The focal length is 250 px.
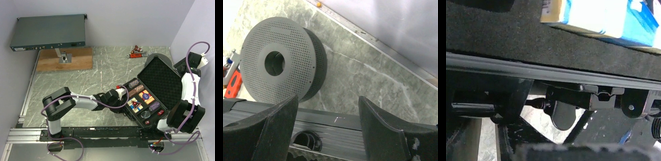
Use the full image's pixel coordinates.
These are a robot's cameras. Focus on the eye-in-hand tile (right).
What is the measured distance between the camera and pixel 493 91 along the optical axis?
0.308ft

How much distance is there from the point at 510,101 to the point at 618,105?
0.086 m

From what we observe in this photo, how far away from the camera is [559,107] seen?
0.144 metres

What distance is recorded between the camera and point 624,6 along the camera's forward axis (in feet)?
0.325

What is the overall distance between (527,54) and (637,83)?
0.234 ft

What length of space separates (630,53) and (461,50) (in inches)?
3.30

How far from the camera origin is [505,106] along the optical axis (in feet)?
0.315

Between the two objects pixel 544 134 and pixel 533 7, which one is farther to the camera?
pixel 544 134

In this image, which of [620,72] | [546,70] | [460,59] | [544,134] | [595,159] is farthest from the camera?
[544,134]

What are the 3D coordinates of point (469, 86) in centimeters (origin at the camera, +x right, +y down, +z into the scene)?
(-3.0, 0.2, 8.7)

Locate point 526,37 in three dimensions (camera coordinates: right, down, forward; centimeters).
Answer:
(-0.9, -1.4, 8.1)

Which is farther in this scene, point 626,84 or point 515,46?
point 626,84

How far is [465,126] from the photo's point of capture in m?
0.088

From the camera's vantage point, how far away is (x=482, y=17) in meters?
0.068

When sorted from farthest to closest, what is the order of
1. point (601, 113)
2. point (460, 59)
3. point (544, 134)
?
point (601, 113), point (544, 134), point (460, 59)

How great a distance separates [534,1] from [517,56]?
18mm

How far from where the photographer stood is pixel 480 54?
7.1 cm

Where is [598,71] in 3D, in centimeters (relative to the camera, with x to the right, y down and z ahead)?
(1.8, -0.4, 11.1)

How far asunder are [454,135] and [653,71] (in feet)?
0.354

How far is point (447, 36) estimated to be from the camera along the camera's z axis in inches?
2.47

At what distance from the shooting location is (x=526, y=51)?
0.082 meters

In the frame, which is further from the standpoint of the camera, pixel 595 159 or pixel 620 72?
pixel 620 72

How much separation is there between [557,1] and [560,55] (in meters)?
0.021
